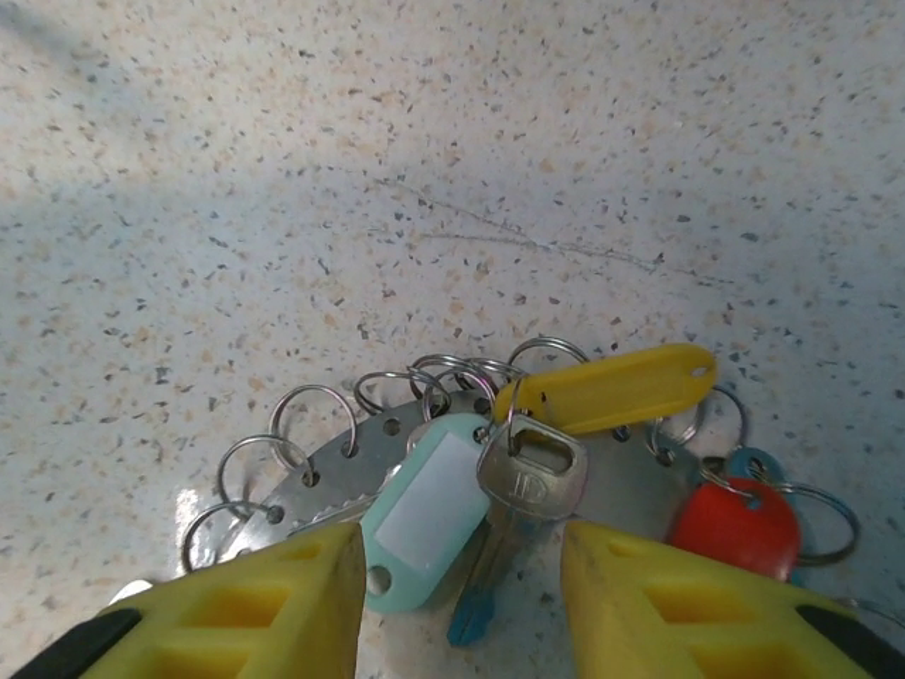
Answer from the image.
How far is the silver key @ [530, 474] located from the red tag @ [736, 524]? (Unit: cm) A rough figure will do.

I'd say 4 cm.

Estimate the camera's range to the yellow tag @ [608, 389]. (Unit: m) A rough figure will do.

Approximately 0.12 m.

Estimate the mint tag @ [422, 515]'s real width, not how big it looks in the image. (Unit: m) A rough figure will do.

I'd put it at 0.02 m.

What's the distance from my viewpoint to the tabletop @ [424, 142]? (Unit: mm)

Roughly 175 mm from the viewpoint.

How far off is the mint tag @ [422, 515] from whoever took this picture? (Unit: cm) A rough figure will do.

Around 13 cm.

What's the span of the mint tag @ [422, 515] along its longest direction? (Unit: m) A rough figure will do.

Approximately 0.05 m.

